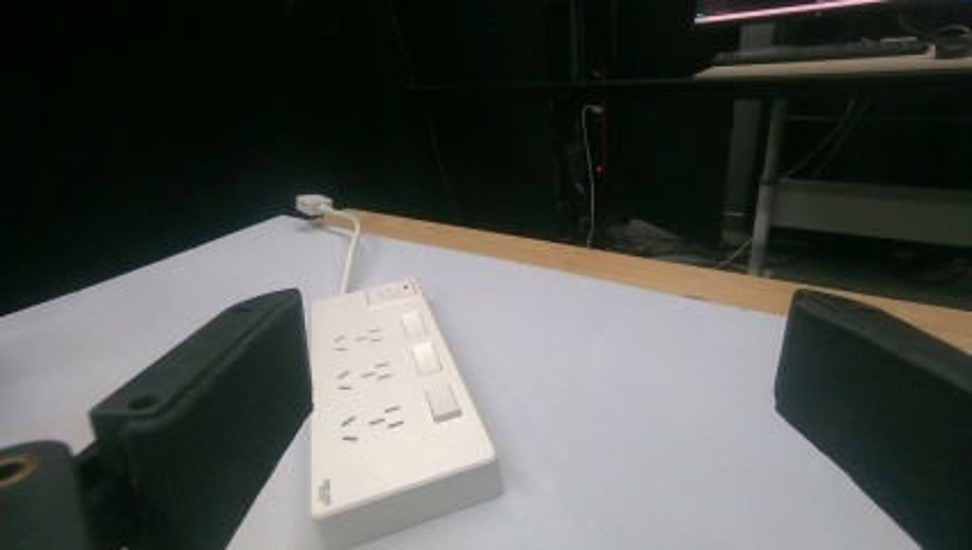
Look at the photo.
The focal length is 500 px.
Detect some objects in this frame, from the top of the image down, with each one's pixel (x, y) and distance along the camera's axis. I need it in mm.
black keyboard: [915, 46]; 1036 mm
white power strip: [402, 443]; 246 mm

